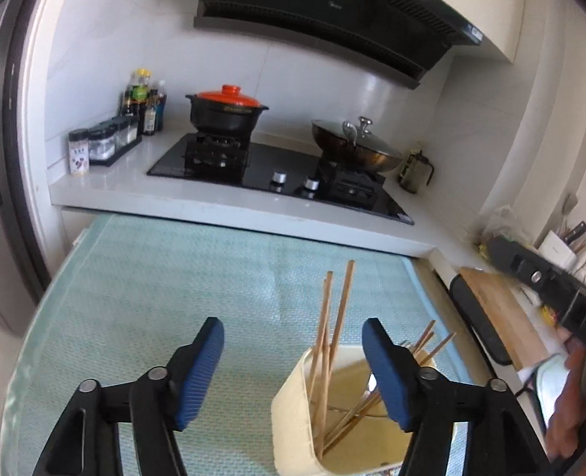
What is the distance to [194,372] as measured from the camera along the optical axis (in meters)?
0.076

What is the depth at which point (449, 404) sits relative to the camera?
58 millimetres

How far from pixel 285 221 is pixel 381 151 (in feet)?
1.217

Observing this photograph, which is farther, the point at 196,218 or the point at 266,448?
the point at 196,218

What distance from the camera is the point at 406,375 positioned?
0.244 feet

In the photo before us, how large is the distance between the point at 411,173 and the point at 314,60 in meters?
0.636

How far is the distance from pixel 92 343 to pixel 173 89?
3.075 ft

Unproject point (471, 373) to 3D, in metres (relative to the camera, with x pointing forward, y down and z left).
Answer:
(0.382, 0.271, -0.372)

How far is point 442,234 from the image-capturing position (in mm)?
760

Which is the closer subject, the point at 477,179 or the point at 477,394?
the point at 477,394

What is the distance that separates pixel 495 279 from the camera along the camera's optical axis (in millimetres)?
572

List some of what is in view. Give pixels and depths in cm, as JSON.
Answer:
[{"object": "pale green mat", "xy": [147, 296], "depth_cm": 34.7}, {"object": "red lid", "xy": [229, 98], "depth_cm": 61.4}, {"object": "lidded wok", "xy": [355, 146], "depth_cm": 66.0}, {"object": "cream utensil holder", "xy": [297, 430], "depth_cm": 17.7}, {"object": "wooden cutting board", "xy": [497, 309], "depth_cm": 45.2}, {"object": "black hob", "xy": [277, 176], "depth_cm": 64.3}]

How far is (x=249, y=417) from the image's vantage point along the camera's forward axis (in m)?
0.252

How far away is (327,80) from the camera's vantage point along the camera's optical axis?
2.918 feet

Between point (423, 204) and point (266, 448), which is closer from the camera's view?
point (266, 448)

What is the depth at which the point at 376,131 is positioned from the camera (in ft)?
3.388

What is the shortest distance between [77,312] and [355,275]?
1.742 feet

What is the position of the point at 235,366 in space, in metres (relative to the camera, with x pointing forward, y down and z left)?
(0.306, 0.169, 0.077)
